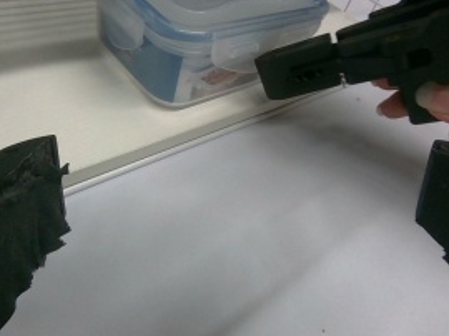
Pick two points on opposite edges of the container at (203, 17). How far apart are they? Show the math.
Physical size ≈ 12.8 cm
Opposite edges: (98, 31), (319, 22)
Size in the image = √((319 − 98)² + (31 − 22)²) = 221 px
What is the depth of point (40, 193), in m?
0.08
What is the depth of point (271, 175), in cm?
19.7
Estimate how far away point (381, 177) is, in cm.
21.7
